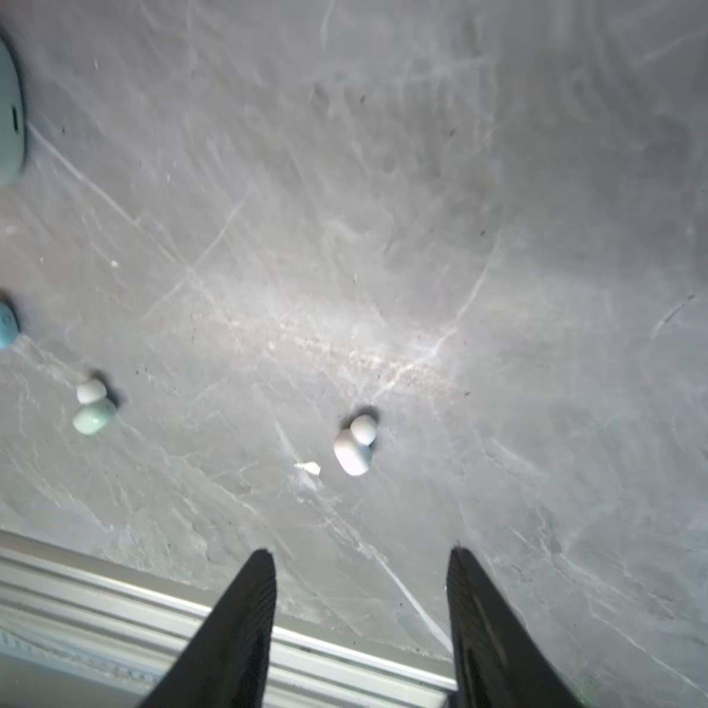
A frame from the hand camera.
If the end effector should aim straight at the marble at pixel <569, 229>, what in-plane move is needed in inches? Leave out the unit. Count right and up as positive.
[+3.0, +2.3]
What is the forward (approach-axis) distance from the jaw tips to the marble at pixel <569, 229> in inches? Leave out the unit.
3.2
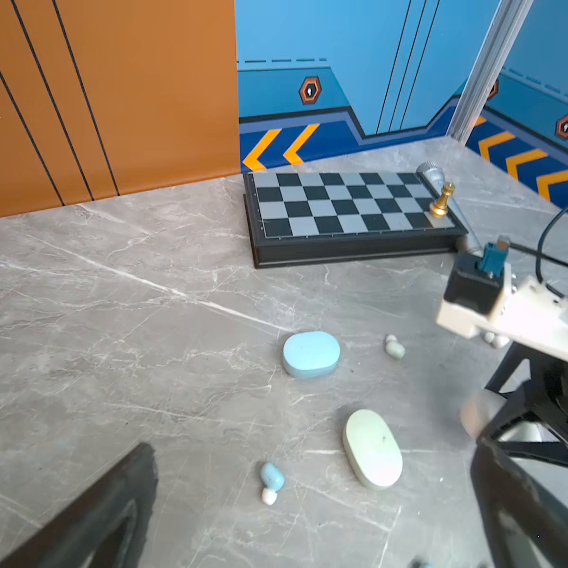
What is the forward (approach-axis) distance from the jaw tips to the chessboard at pixel <317, 217> in inches? Leave out the unit.
14.7
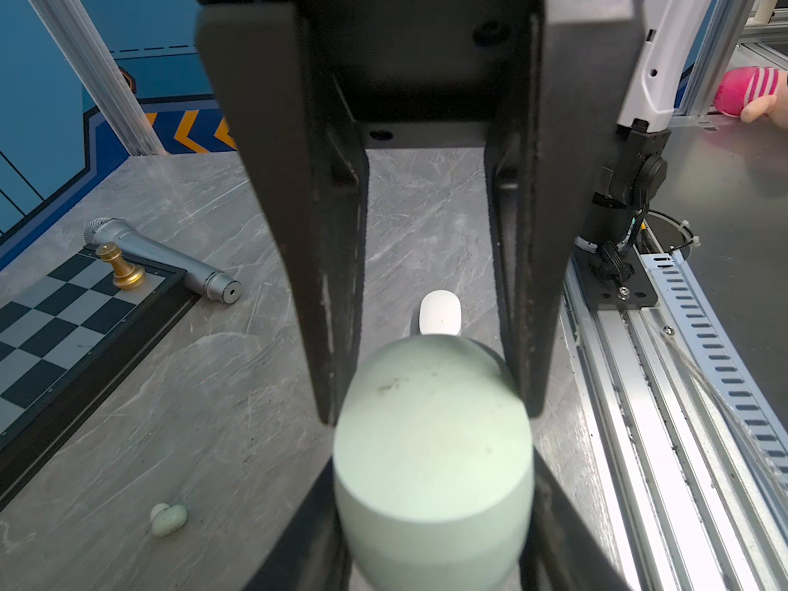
What is the forward (approach-axis) distance from the jaw tips to the microphone at pixel <204, 278> in inches? Leave out the unit.
11.7
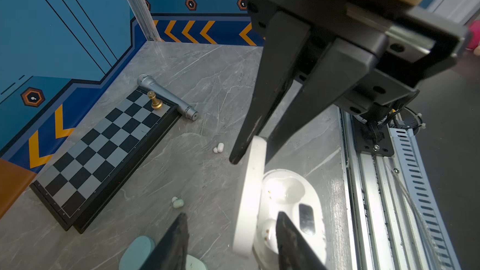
What is the forward (approach-axis) distance from the jaw tips to the chessboard at pixel <75, 188> in inches? Leave out the unit.
8.8
